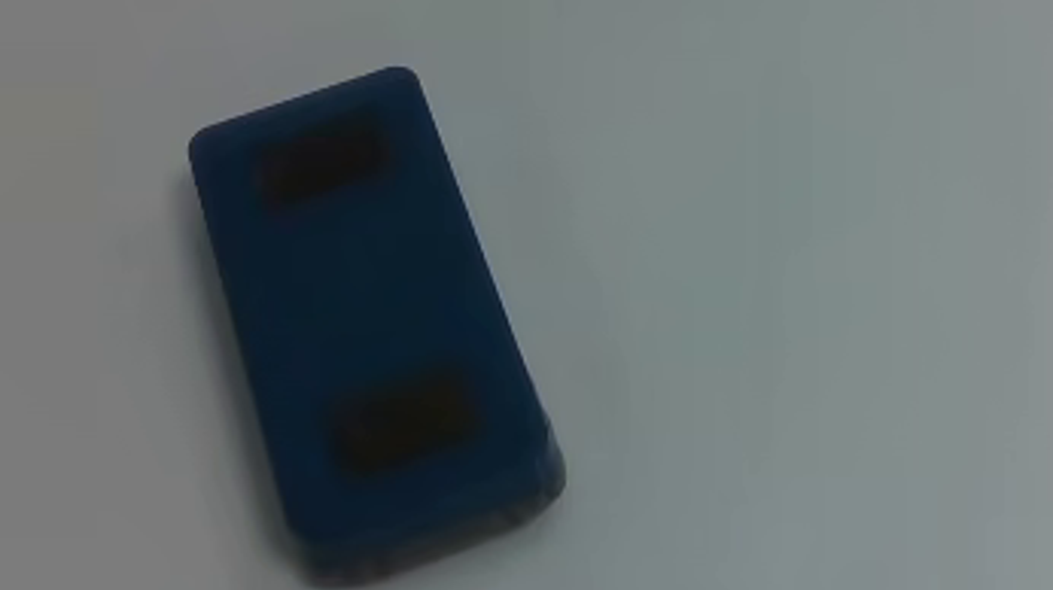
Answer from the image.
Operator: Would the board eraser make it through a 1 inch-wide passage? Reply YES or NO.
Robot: NO
